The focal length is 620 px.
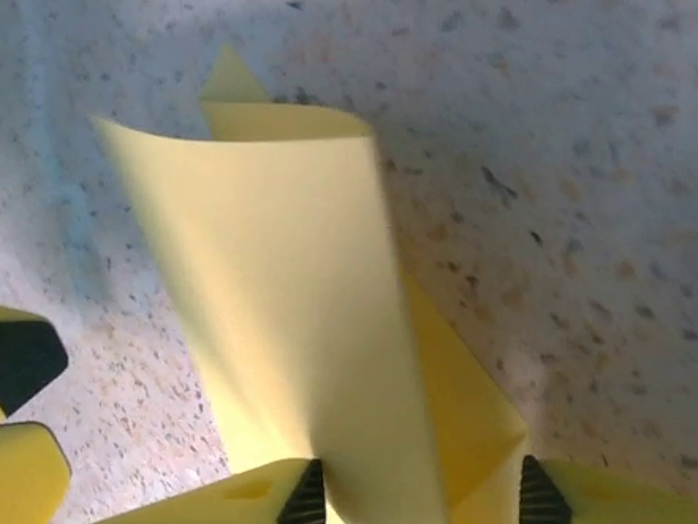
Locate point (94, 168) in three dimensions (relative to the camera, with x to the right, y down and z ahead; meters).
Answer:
(-0.067, -0.025, 0.170)

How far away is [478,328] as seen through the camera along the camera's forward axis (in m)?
0.099

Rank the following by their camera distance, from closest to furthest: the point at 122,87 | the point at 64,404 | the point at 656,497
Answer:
the point at 656,497
the point at 122,87
the point at 64,404

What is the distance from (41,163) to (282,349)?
124 millimetres

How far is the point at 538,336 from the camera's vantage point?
9.1cm

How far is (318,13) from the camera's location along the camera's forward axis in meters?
0.102

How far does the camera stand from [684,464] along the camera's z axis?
81mm

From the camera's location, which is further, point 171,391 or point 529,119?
point 171,391

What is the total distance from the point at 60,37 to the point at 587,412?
0.151 meters

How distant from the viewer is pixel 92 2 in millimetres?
147

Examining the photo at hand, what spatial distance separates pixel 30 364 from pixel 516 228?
14.1 cm

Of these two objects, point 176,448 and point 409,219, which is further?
point 176,448

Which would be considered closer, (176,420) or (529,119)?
(529,119)

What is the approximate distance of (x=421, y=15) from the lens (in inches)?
3.49

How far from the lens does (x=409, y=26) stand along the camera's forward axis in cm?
9.1

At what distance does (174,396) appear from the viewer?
0.586 feet

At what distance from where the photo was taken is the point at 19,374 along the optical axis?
0.172m

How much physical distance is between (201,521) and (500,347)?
0.164 ft

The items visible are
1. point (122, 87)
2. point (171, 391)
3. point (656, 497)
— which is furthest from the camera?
point (171, 391)

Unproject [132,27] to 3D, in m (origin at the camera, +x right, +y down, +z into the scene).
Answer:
(-0.047, -0.051, 0.139)

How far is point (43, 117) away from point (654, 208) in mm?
167

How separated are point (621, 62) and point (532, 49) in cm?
1.2

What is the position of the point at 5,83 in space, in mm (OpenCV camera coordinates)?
(-100, -53, 191)
